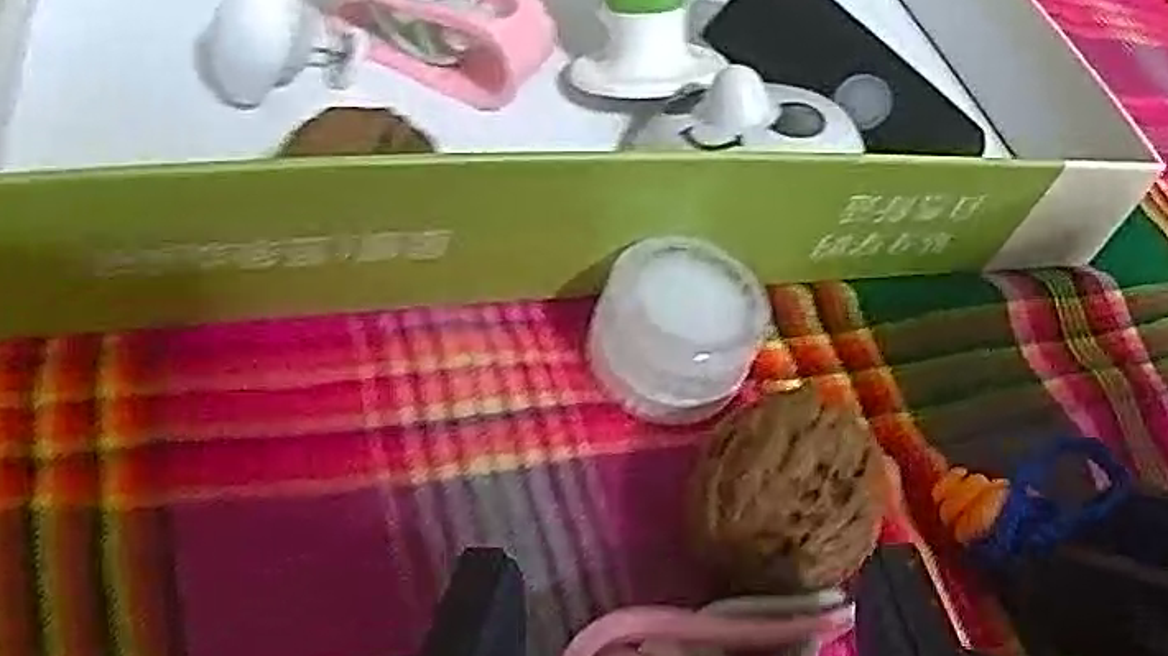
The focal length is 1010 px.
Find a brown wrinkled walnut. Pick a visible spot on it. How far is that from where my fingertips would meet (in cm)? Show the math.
Where the fingertips would meet: at (685, 581), depth: about 13.1 cm
Brown wrinkled walnut: at (792, 474), depth: about 13.9 cm
Forward = object depth - fingertip depth = 13.9 - 13.1 = 0.8 cm
Right of the fingertips: about 1.5 cm
Down from the fingertips: about -1.3 cm
Straight-line distance = sqrt(forward^2 + right^2 + down^2) = sqrt(0.8^2 + 1.5^2 + (-1.3)^2) = 2.1 cm
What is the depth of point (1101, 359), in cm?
21.7
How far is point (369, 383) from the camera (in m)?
0.15
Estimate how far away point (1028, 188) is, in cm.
19.8
